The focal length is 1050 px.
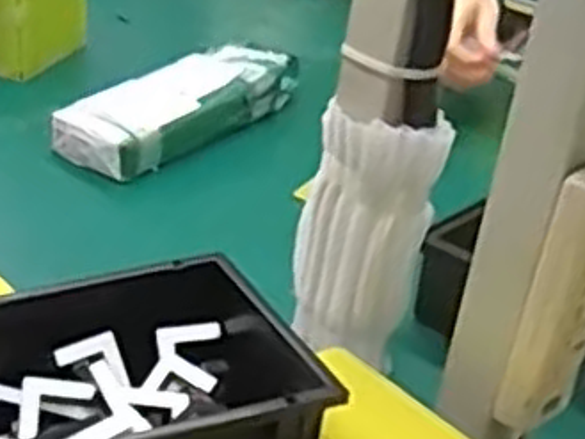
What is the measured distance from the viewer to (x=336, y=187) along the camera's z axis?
0.698 meters

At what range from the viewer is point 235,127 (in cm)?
108.9

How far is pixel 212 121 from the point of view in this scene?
1065 mm

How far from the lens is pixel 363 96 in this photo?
26.05 inches

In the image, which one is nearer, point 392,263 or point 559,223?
point 559,223

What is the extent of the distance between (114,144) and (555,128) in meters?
0.492

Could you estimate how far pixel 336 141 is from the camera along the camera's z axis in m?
0.683

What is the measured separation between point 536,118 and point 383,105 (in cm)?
9.8

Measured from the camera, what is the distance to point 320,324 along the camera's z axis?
750 millimetres

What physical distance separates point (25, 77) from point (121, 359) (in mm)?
661

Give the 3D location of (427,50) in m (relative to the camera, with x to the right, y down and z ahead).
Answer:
(0.076, -0.097, 0.644)

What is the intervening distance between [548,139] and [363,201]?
0.133 metres

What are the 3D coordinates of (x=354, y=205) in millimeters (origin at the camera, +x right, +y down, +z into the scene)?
(38, -9, 696)

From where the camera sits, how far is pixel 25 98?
3.828 feet

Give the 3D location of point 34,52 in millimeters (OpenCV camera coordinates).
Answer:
(-302, -198, 1217)

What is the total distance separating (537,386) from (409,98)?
0.188 meters

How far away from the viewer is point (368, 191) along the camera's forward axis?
2.254 ft

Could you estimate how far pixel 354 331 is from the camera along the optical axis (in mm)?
744

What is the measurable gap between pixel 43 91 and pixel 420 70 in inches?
25.71
